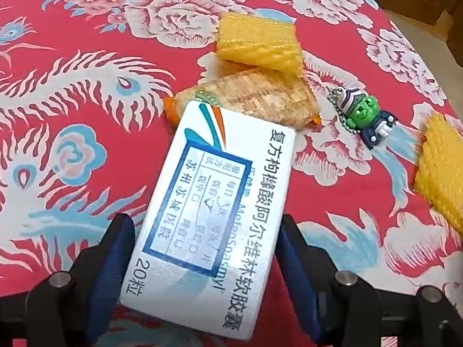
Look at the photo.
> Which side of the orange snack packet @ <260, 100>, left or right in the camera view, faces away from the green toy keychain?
left
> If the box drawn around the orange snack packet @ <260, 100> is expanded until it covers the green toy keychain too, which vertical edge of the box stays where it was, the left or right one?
left
